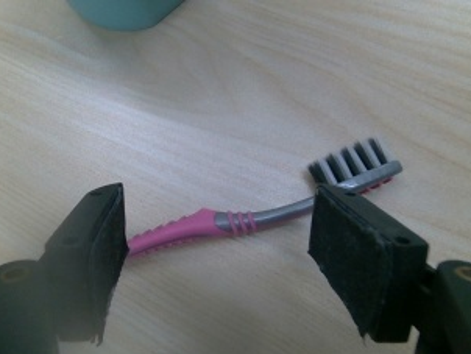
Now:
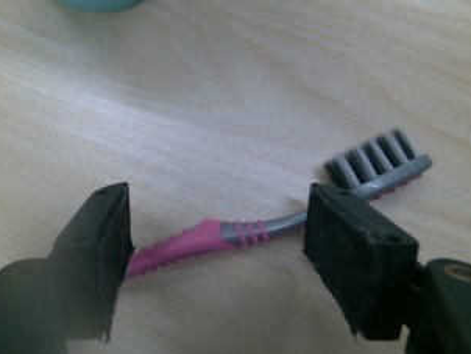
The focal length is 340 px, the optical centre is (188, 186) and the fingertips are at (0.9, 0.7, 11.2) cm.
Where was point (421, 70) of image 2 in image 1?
[399, 89]
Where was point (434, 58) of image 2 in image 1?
[410, 78]
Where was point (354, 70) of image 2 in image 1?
[340, 87]
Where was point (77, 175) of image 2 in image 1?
[95, 168]
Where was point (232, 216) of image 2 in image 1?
[226, 207]
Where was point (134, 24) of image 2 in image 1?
[151, 41]
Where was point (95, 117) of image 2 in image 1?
[114, 119]
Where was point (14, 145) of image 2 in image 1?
[43, 141]
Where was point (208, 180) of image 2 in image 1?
[207, 176]
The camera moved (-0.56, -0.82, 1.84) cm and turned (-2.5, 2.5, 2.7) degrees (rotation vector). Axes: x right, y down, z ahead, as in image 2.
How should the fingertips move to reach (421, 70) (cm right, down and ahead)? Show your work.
Match in image 1: (399, 89)
Lens distortion: small
Without the rotation = (399, 89) rotated by (2.5, -2.5, -2.7) degrees = (377, 66)
Shift in x = 377 - 421 = -44 px
Pixels from centre = 377 - 188 = 189 px
Depth = (focal length · move right - pixels from centre · move ahead) / shift = (340 · (-0.56) - 189 · 1.84) / (-44) = (-190.4 - 347.76) / (-44) = -538.16 / (-44) = 12.2 cm
Right of the camera = (x - centre x) · depth / focal length = (421 - 188) · 12.2 / 340 = 8.4 cm
Down from the camera = (y - centre y) · depth / focal length = (70 - 186) · 12.2 / 340 = -4.2 cm
From the fingertips = (right, down, depth) - fingertips = (8.4, -4.2, 12.2) - (0.9, 0.7, 11.2) = (7.5, -4.9, 1.0) cm
Is that point where the fingertips would close? no
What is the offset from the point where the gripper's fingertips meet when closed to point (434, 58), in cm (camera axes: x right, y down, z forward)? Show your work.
Match in image 1: (410, 78)
Lens distortion: small
Without the rotation = (410, 78) rotated by (2.5, -2.5, -2.7) degrees = (387, 55)
Shift in x = 387 - 434 = -47 px
Pixels from centre = 387 - 188 = 199 px
Depth = (focal length · move right - pixels from centre · move ahead) / shift = (340 · (-0.56) - 199 · 1.84) / (-47) = (-190.4 - 366.16) / (-47) = -556.56 / (-47) = 11.8 cm
Right of the camera = (x - centre x) · depth / focal length = (434 - 188) · 11.8 / 340 = 8.5 cm
Down from the camera = (y - centre y) · depth / focal length = (58 - 186) · 11.8 / 340 = -4.4 cm
From the fingertips = (right, down, depth) - fingertips = (8.5, -4.4, 11.8) - (0.9, 0.7, 11.2) = (7.6, -5.1, 0.6) cm
Is that point where the fingertips would close? no
